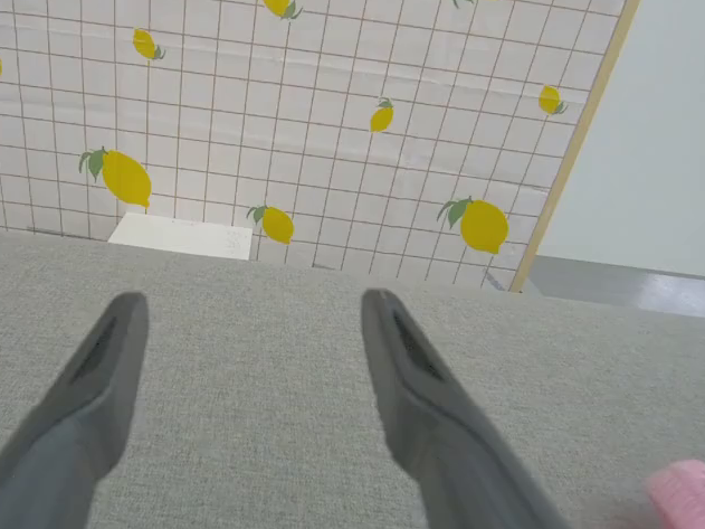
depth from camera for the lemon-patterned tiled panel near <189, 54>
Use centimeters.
76.1
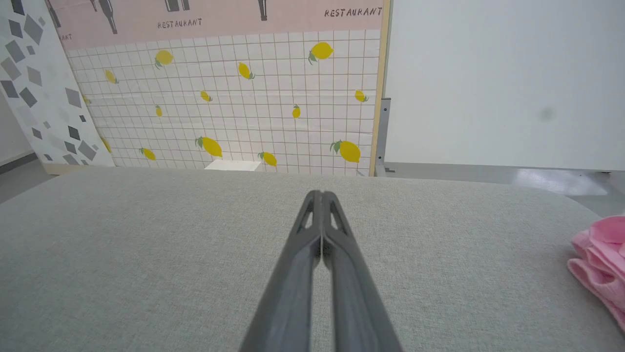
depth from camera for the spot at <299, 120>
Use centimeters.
91.5
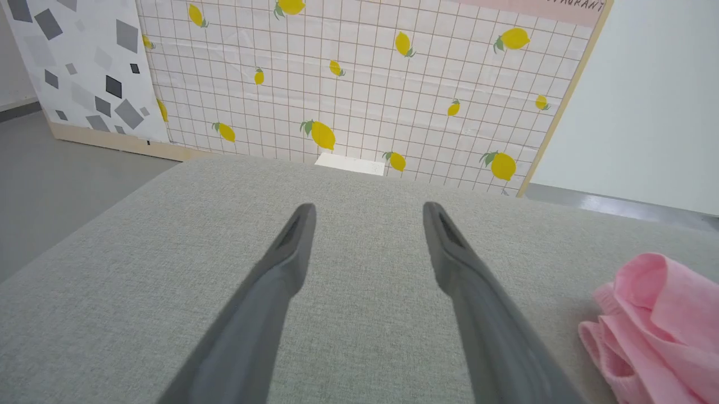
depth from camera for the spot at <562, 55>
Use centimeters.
69.5
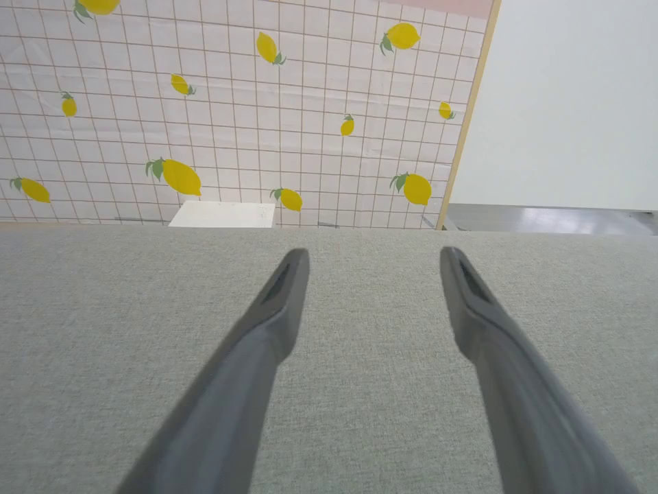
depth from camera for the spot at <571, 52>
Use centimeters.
86.2
